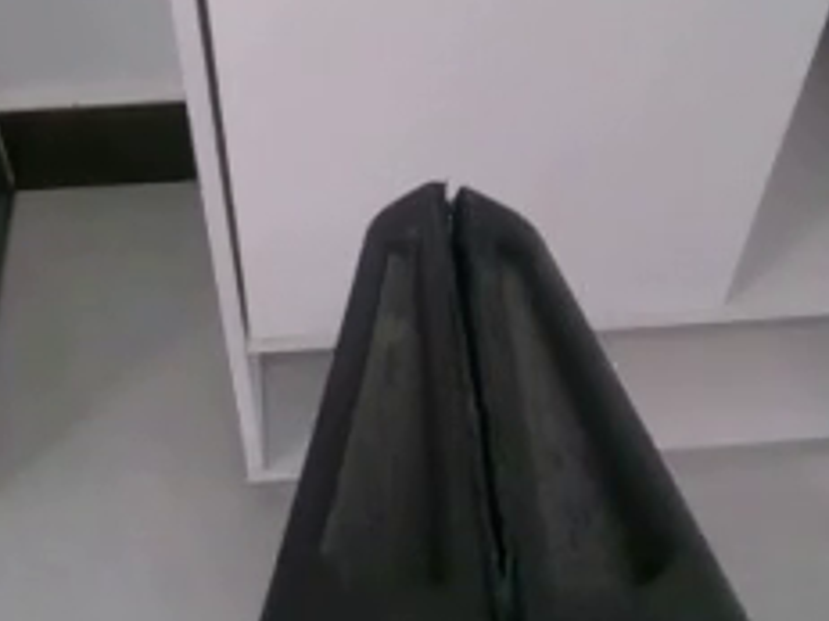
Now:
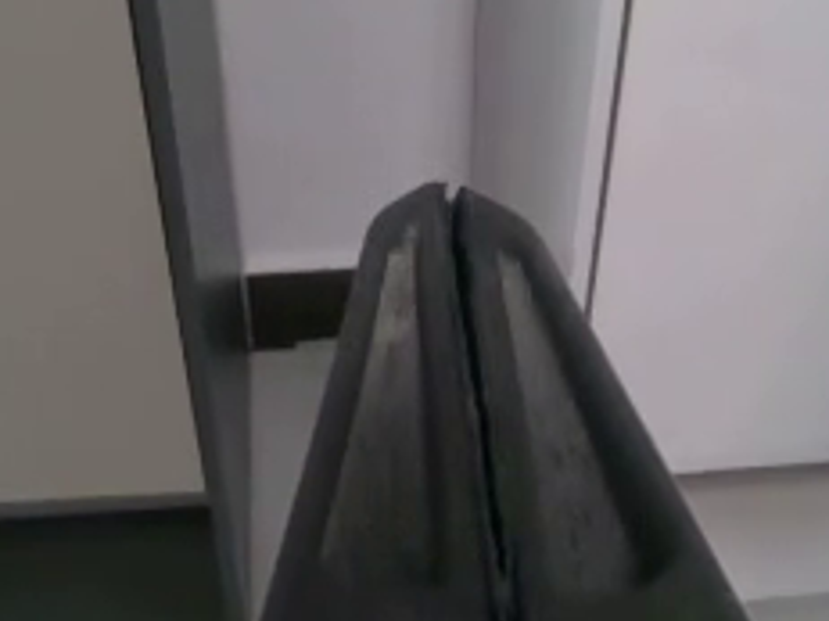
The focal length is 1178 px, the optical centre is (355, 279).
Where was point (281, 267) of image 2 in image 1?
[20, 104]
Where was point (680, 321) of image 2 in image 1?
[335, 194]
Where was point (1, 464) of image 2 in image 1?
out of view
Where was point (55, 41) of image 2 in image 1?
out of view
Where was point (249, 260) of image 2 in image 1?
out of view
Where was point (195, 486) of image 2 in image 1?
out of view
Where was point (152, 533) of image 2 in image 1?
out of view
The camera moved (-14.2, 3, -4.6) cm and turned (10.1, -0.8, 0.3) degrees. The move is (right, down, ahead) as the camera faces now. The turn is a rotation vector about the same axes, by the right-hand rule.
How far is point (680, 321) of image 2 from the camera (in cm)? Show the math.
Same point in image 1: (335, 194)
Lens distortion: small
Without the rotation = (335, 194) rotated by (-10.1, 0.8, -0.3) degrees = (352, 402)
Parallax in x = 352 - 680 = -328 px
Pixels from centre = 352 - 355 = -3 px
Depth = (focal length · move right - pixels from centre · move ahead) / parallax = (1178 · (-14.2) - (-3) · (-4.6)) / (-328) = (-16727.6 - 13.8) / (-328) = -16741.4 / (-328) = 51.0 cm
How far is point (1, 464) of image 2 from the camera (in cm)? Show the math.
Same point in image 1: out of view, so can't triangulate
Depth by eye ≈ 53.4 cm
